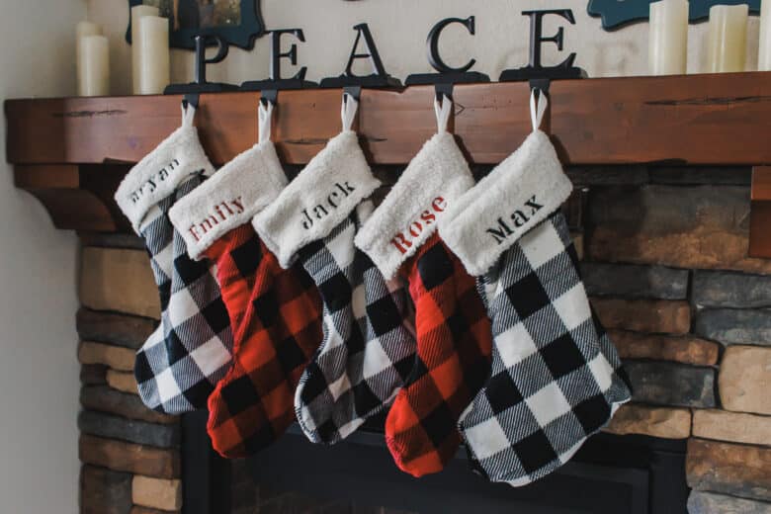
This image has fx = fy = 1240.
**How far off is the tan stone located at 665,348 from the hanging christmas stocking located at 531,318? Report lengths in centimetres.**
23.0 cm

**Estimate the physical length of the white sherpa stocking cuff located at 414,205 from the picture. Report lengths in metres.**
0.200 m

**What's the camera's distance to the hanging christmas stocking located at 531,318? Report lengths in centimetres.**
167.7 cm

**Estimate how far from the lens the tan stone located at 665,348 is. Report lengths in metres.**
1.773 m

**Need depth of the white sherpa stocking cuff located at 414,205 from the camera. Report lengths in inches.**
68.2 in

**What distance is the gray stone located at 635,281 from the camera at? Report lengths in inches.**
70.1 in

